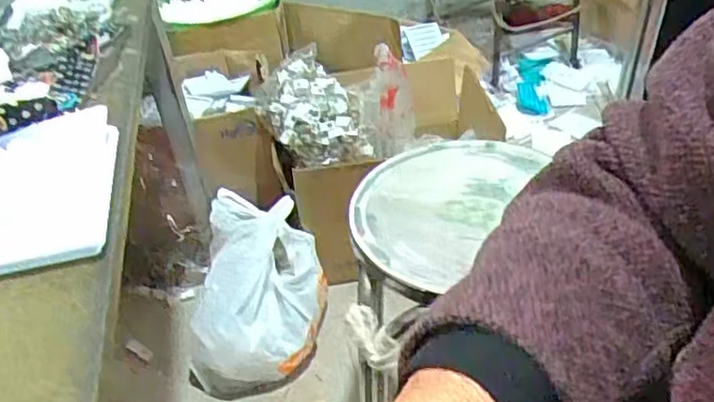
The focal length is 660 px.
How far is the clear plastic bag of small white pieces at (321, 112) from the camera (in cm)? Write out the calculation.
Opposite edges: (285, 57), (366, 160)
Real size ≈ 24.9 cm
Size in pixels = √((366 - 285)² + (160 - 57)²) = 131 px
Distance = focal length · real size / size in pixels = 660 · 24.9 / 131 = 125.5 cm
